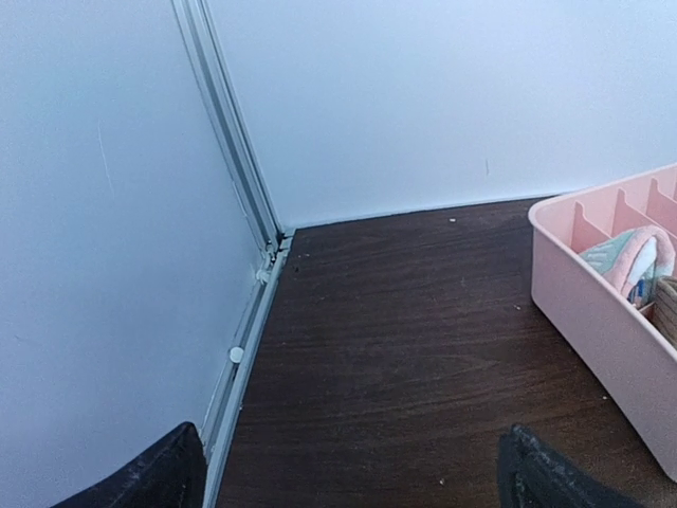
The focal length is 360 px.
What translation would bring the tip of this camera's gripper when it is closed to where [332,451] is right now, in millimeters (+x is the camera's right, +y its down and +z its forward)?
(-11, 73, 126)

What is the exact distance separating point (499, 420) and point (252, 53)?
0.448m

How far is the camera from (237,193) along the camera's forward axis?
1.412 ft

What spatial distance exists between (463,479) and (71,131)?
346 mm

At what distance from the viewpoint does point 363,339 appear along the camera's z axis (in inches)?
11.67

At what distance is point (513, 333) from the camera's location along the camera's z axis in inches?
10.35

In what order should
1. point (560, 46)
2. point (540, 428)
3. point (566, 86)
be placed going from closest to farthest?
point (540, 428) → point (560, 46) → point (566, 86)

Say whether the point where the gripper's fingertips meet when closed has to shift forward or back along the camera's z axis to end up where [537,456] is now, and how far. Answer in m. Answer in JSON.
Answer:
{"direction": "back", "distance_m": 0.022}

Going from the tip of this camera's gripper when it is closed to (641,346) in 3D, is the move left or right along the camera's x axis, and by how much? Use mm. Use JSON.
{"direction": "right", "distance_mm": 162}

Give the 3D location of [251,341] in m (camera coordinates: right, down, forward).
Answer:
(-0.091, 0.072, 0.323)

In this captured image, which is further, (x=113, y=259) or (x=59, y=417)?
(x=113, y=259)

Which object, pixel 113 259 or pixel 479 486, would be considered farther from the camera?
pixel 113 259

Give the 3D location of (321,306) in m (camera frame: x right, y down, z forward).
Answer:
(-0.026, 0.040, 0.340)

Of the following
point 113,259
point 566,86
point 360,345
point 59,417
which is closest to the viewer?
point 59,417

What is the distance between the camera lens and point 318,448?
22.3 cm

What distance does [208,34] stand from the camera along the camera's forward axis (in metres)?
0.338

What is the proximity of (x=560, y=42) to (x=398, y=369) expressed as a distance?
41.8 cm

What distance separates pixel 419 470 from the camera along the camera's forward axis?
0.196m

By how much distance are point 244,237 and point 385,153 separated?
0.688 ft

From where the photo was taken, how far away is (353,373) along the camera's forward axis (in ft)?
0.885

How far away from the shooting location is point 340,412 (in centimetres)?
24.4

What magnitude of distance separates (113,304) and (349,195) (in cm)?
33.2

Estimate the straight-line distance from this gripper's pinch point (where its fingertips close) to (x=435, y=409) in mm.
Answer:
156

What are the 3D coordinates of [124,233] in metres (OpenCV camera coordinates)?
(-0.174, -0.025, 0.240)

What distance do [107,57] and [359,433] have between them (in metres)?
0.351

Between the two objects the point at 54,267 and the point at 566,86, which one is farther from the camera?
the point at 566,86

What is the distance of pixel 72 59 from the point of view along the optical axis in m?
0.176
